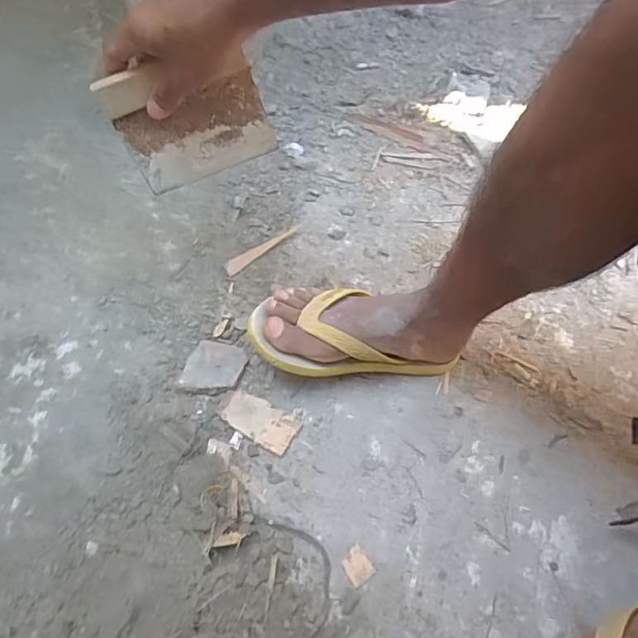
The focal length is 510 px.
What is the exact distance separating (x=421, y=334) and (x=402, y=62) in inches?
23.03

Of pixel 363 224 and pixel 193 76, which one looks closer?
pixel 193 76

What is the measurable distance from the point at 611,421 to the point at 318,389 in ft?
1.006

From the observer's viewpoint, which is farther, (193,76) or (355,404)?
(355,404)

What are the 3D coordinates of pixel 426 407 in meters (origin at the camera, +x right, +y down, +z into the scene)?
(0.112, 0.092, 0.532)

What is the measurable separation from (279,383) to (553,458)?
0.934 feet

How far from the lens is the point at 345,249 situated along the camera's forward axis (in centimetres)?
64.3

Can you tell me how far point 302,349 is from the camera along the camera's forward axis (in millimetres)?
488

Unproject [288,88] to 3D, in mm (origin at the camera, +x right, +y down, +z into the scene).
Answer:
(-49, -365, 806)

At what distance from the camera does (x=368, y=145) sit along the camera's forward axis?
0.750m

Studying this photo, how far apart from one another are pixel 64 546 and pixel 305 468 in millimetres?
213

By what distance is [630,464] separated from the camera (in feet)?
1.669

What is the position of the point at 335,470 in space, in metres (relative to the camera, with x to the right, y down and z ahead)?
(0.015, 0.146, 0.491)

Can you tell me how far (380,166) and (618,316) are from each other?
363 millimetres

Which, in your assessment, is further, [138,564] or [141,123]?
[141,123]

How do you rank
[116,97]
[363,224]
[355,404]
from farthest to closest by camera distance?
[363,224], [355,404], [116,97]

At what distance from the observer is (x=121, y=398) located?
516 mm

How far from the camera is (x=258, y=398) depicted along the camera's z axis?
1.703ft

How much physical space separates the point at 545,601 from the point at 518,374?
217 mm

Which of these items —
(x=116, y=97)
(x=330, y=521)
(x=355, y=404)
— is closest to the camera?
(x=116, y=97)

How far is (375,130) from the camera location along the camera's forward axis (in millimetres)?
761

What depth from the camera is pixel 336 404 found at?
527 mm

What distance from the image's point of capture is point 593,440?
520 millimetres
